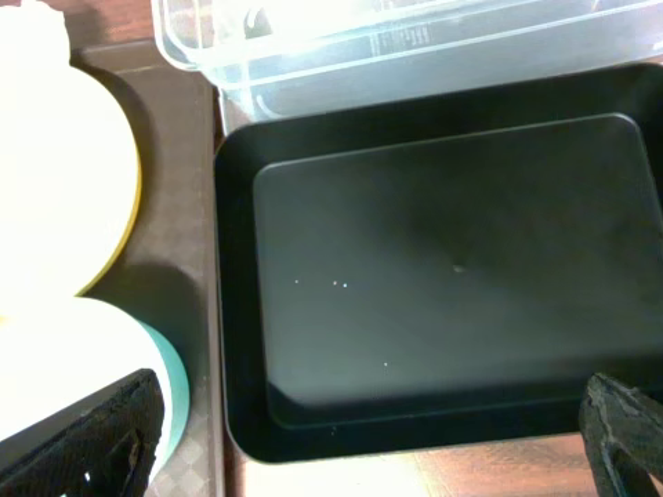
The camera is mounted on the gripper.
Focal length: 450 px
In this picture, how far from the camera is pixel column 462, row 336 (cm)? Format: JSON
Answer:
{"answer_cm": 26.0}
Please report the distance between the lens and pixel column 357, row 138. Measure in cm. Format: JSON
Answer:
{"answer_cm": 28.2}
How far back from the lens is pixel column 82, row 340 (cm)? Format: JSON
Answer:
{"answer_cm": 27.1}
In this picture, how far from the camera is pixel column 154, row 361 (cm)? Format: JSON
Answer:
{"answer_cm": 24.0}
